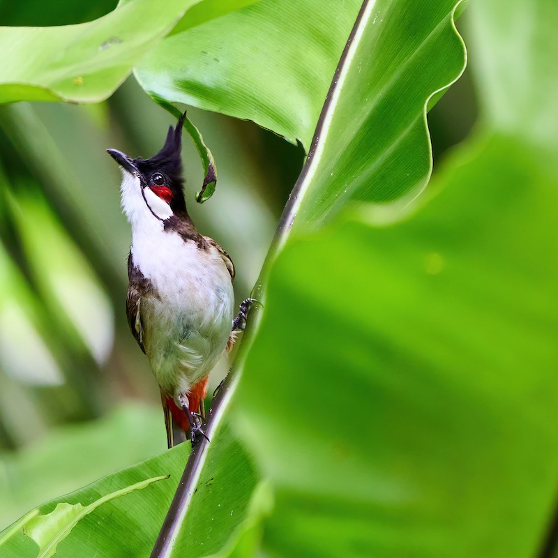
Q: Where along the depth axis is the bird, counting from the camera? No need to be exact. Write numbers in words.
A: four hundred ninety-nine millimetres
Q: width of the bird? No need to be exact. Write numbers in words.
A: forty-eight millimetres
